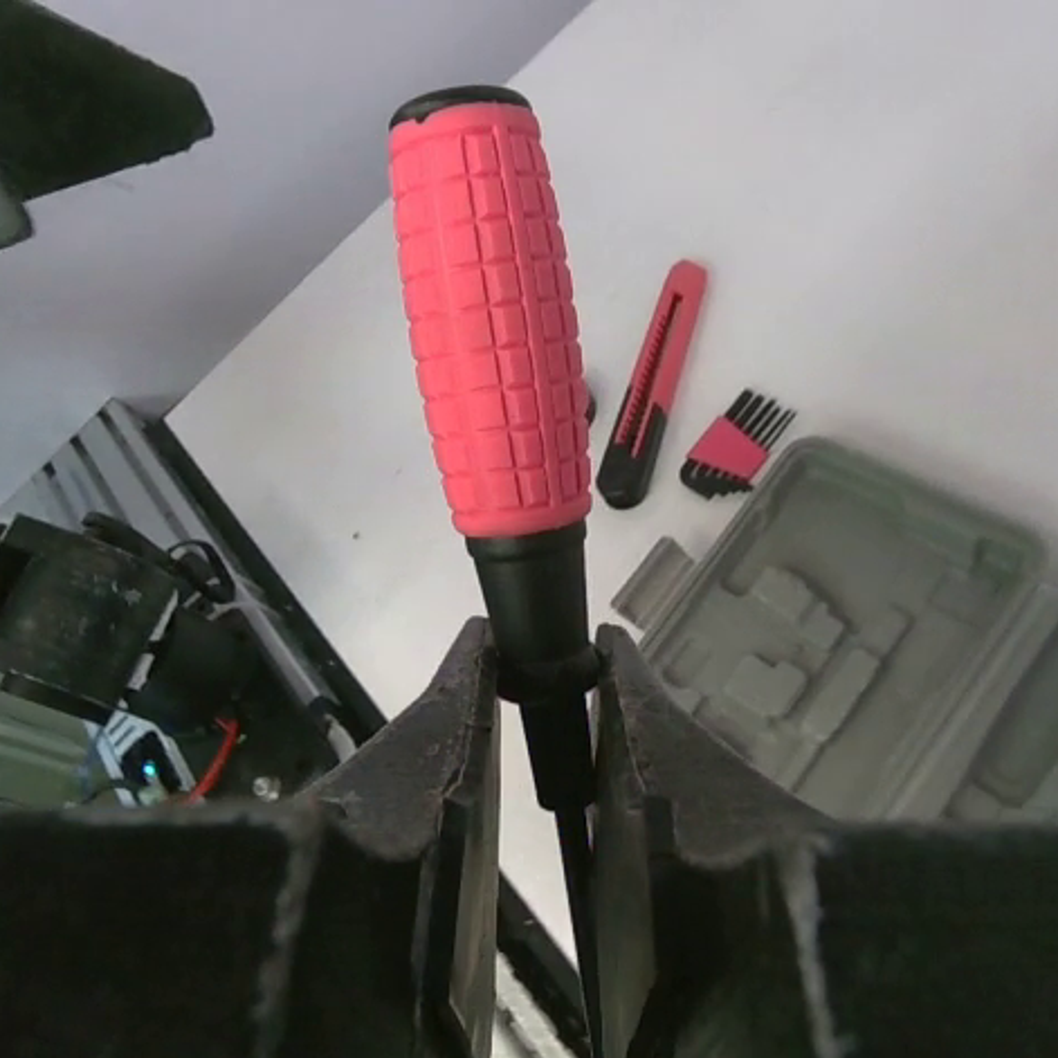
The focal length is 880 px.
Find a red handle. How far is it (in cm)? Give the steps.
Position in the image: (477, 223)
Edges: (455, 90), (525, 534)
Size in pixels = √((525 - 455)² + (534 - 90)²) = 449 px
Physical size ≈ 5.4 cm
Distance from the camera = focal length × physical size / size in pixels = 880 × 5.4 / 449 = 10.6 cm
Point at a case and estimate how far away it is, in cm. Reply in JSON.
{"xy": [872, 639], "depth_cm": 36.3}
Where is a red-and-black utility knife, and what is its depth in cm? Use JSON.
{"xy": [636, 436], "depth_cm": 45.2}
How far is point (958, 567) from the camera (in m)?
0.37
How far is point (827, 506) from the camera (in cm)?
40.2
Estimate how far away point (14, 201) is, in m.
0.14
